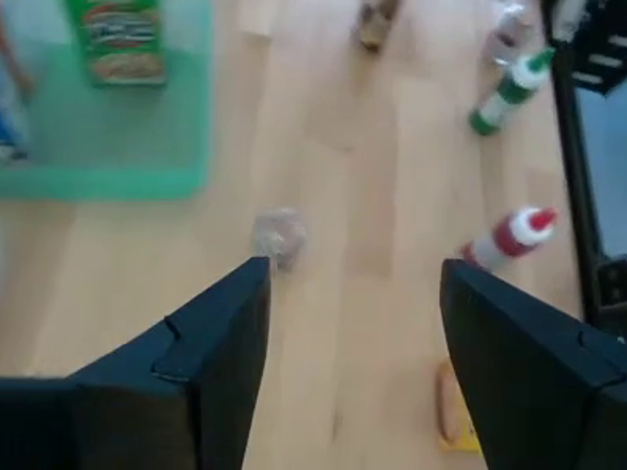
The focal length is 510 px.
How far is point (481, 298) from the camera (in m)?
0.085
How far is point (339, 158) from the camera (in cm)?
49.9
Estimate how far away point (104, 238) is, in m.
0.426
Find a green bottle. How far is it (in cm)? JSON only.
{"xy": [525, 78], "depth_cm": 46.4}
